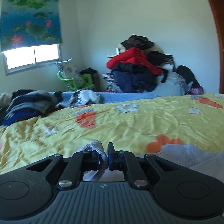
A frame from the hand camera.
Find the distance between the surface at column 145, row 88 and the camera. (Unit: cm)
145.7 centimeters from the camera.
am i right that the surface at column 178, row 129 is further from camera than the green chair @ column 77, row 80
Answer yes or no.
no
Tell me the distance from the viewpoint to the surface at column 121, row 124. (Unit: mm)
Somewhere near 423 millimeters.
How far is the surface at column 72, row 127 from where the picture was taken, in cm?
I'd estimate 44.2 centimeters.
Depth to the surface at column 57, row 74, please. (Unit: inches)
The camera is 74.3 inches from the surface at column 57, row 74.
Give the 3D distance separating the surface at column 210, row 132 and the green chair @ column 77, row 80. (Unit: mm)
It comes to 2001 millimeters.
